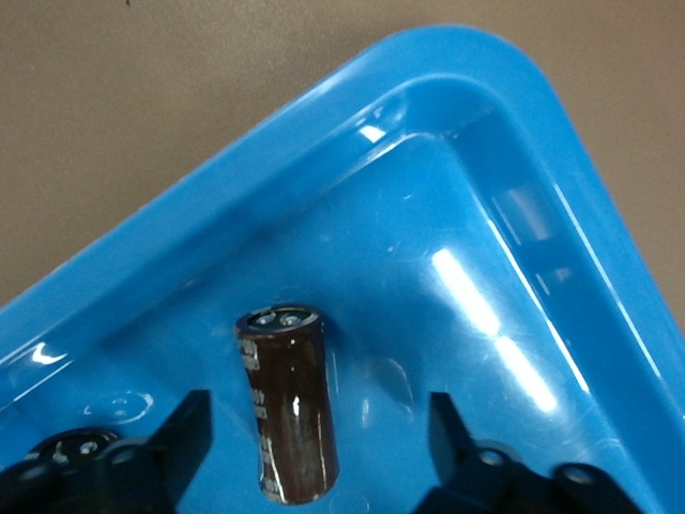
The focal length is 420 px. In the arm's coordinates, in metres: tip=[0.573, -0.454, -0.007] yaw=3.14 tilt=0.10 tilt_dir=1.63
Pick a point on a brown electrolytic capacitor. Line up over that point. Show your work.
Brown electrolytic capacitor: at (288, 402)
Going straight down, the gripper lands at: (319, 418)
Error right in the picture ≈ -0.007 m
Error up in the picture ≈ 0.025 m
Picture right, in the arm's axes = (cos(yaw), sin(yaw)) = (cos(3.14), sin(3.14)) = (-1.000, 0.002)
Picture up, in the arm's axes = (-sin(yaw), cos(yaw)) = (-0.002, -1.000)
Move = error right × picture right + error up × picture up = -0.007 × (-1.000, 0.002) + 0.025 × (-0.002, -1.000) = (0.007, -0.025) m
New position = tip + move = (0.573, -0.454) + (0.007, -0.025) = (0.580, -0.479) m
Distance to move = √(0.007² + (-0.025)²) = 0.026 m
Lined up before the move (within 0.02 m)? 0.026 ≥ 0.02, so no
